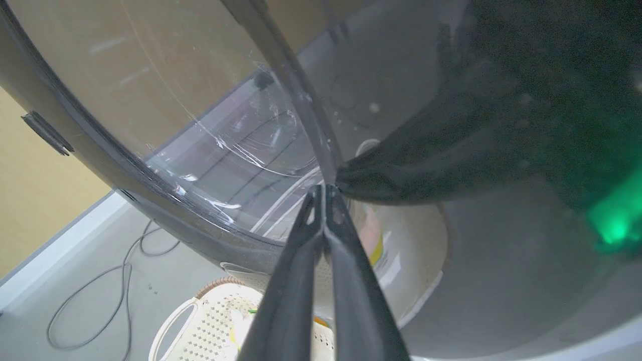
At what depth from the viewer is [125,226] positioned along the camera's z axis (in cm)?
86.8

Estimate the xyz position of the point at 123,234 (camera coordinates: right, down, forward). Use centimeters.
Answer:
(-68.7, 19.6, 83.8)

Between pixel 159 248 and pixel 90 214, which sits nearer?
pixel 159 248

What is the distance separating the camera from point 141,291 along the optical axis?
66.8 cm

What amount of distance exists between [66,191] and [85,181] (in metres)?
0.060

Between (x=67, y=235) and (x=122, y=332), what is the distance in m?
0.475

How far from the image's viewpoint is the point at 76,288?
2.381 ft

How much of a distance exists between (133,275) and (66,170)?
16.95 inches

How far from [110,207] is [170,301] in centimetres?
54.4

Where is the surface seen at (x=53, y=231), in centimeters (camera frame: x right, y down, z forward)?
(-89.5, 17.7, 78.1)

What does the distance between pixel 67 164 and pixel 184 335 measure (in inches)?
30.12

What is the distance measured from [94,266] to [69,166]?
13.49 inches

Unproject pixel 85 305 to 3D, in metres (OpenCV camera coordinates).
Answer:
(-0.681, 0.368, 0.678)

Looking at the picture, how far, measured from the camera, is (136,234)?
824 millimetres

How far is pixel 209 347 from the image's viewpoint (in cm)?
47.1

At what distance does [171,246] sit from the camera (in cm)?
74.9

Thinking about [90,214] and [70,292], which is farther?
[90,214]

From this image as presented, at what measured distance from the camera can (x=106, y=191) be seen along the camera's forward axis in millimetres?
903

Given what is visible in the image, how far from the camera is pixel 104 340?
0.592 metres

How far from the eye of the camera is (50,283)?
0.762 m
